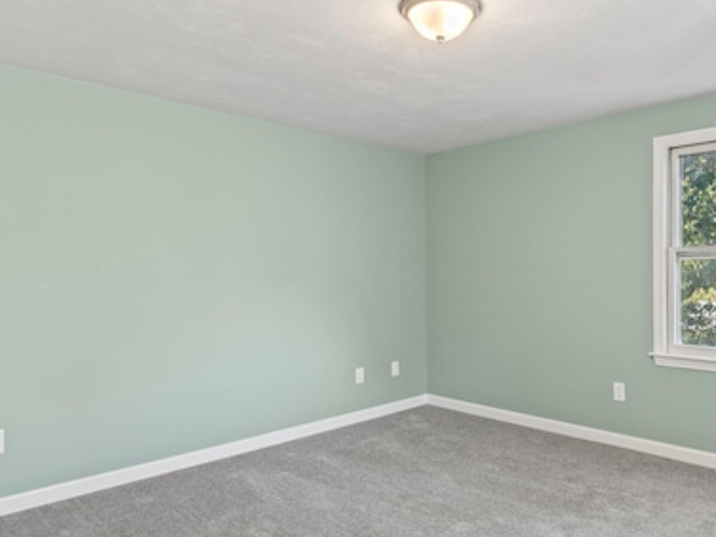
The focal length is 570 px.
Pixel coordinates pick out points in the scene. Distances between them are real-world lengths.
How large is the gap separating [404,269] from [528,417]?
5.47ft

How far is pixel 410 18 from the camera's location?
91.6 inches

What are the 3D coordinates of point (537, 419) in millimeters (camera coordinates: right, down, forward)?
(1414, 1185, 4263)

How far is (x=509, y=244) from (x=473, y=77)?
1.72 metres

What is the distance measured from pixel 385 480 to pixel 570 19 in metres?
2.65

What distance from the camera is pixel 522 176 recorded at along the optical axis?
4385mm

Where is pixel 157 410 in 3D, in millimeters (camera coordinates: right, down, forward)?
(-1218, 885, 3728)

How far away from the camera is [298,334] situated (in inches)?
173

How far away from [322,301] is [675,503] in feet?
9.15

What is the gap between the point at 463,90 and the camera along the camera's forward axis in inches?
133

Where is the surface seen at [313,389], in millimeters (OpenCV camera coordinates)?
(-322, 937, 4465)

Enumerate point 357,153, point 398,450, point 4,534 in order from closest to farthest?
point 4,534 < point 398,450 < point 357,153

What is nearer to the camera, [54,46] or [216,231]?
[54,46]

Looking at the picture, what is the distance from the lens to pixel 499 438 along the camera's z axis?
4.05 m

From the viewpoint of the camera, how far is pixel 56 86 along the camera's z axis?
11.2ft

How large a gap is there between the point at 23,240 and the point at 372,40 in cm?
212

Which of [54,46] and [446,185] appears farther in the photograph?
[446,185]

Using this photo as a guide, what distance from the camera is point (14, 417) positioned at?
326 centimetres

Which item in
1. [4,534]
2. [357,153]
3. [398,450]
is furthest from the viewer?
[357,153]

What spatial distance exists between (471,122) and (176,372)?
2.63 metres

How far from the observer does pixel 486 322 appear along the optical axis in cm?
468

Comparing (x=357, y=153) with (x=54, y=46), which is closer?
(x=54, y=46)

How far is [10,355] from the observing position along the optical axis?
3.26 metres
